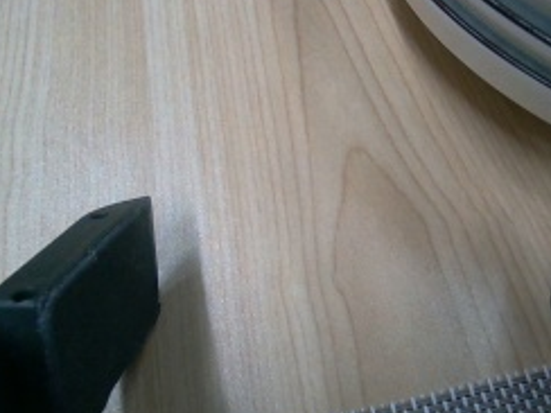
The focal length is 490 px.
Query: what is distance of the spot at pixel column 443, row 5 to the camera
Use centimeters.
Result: The distance between the lens and the spot at pixel column 443, row 5 is 9.3 cm.
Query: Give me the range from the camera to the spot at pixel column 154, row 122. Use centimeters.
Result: From the viewpoint of this photo, the spot at pixel column 154, row 122 is 12.4 cm away.
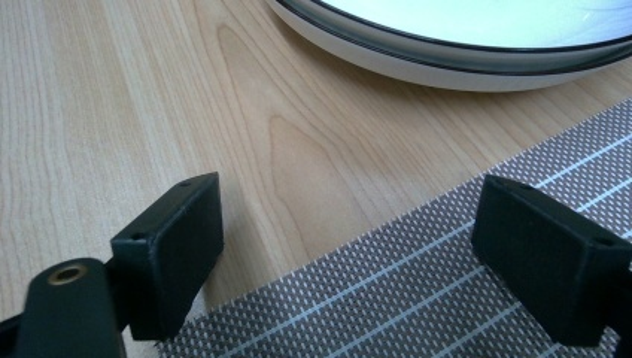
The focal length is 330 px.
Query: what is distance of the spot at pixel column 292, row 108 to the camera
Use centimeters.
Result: The distance between the lens and the spot at pixel column 292, row 108 is 12.6 cm.
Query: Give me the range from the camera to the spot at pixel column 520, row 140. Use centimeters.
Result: From the viewpoint of this photo, the spot at pixel column 520, row 140 is 11.9 cm away.
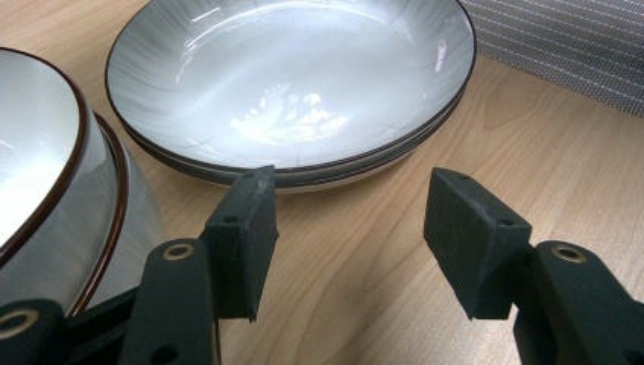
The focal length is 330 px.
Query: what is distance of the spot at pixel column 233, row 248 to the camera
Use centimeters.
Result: The distance between the lens and the spot at pixel column 233, row 248 is 7.0 cm.
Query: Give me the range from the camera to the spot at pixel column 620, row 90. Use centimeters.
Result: From the viewpoint of this photo, the spot at pixel column 620, row 90 is 18.3 cm away.
